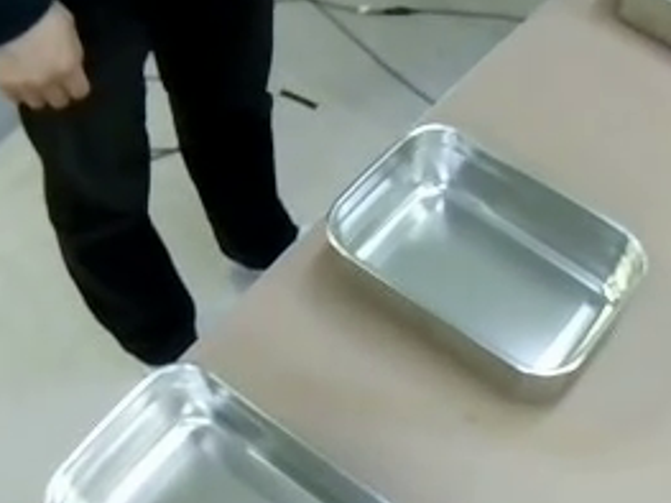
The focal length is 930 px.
> Answer this for the image: the spot at pixel <57, 187> closer to the camera than the spot at pixel <238, 407>?
no
> Based on this photo, what's the distance between the spot at pixel <149, 488> and the spot at pixel <437, 442>?
about 17.7 centimetres
> Who is nearer to the camera, the spot at pixel <149, 488> or the spot at pixel <6, 111>?
the spot at pixel <149, 488>
> How much distance separates the camera from the spot at pixel <437, 442>?
about 55.3 centimetres
